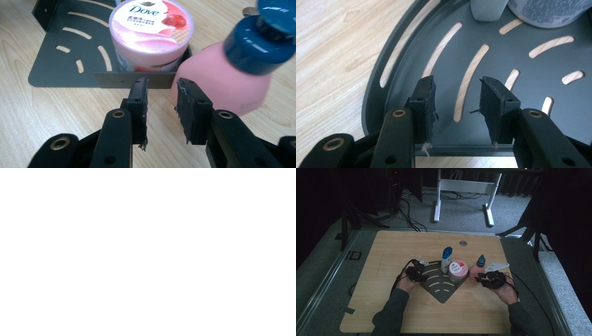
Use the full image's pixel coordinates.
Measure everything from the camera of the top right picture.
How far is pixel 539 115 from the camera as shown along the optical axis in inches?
2.65

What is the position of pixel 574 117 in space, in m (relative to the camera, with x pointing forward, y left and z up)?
(0.141, -0.122, -0.032)

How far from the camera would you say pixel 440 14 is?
0.573ft

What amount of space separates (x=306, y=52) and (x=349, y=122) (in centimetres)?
9.6

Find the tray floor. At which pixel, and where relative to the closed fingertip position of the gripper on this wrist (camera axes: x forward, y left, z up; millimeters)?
(519, 52), offset (47, -71, 41)

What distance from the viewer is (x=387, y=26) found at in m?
0.173

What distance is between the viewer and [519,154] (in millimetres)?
67

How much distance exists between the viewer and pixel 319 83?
0.155 m

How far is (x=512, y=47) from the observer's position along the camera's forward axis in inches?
6.39

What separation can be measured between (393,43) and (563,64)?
17.0cm

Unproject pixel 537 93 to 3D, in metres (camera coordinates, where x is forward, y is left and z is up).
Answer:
(0.148, -0.092, -0.009)

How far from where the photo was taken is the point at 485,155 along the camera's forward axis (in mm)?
133

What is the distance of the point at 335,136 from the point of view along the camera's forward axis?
0.060 metres

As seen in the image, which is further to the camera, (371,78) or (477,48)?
(477,48)

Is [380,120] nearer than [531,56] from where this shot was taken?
Yes

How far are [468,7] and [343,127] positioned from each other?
183mm

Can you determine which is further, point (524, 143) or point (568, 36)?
point (568, 36)

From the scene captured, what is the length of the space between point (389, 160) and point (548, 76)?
0.165 meters
